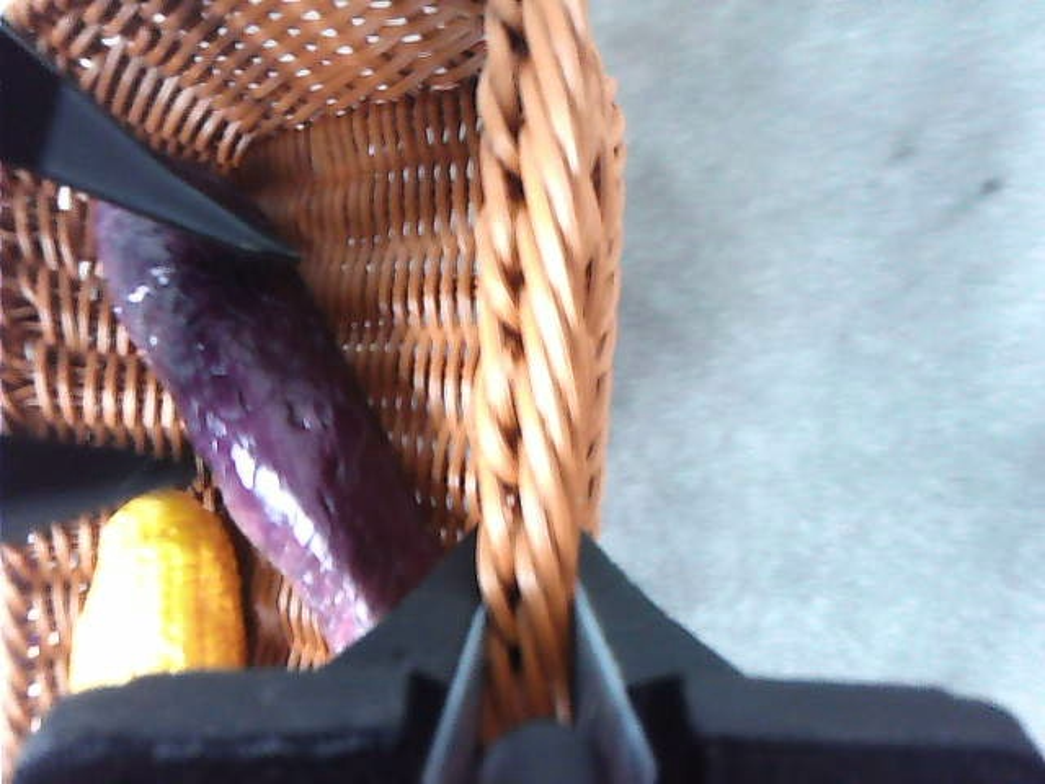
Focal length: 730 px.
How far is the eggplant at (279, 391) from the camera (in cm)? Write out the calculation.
Real span ≈ 4.4 cm
Endpoints: (190, 441), (341, 357)
Apparent span = √((341 − 190)² + (441 − 357)²) = 173 px
Distance from the camera = focal length × real span ÷ apparent span = 730 × 4.4 ÷ 173 = 18.6 cm
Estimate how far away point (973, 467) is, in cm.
18.7
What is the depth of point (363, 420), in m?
0.193
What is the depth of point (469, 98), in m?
0.191
